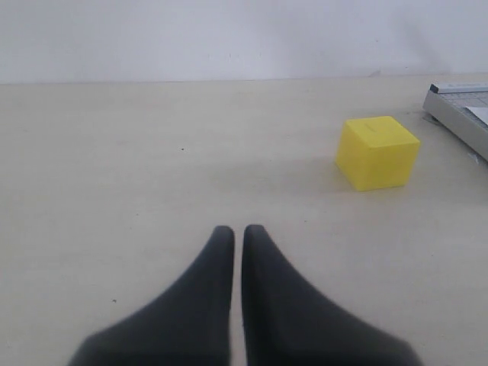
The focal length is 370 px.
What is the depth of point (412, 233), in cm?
36.9
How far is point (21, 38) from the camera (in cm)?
58.1
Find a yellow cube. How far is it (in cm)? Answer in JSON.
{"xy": [377, 152], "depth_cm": 39.7}
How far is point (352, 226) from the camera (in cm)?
37.4
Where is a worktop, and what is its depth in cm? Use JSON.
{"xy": [115, 168], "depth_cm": 44.4}
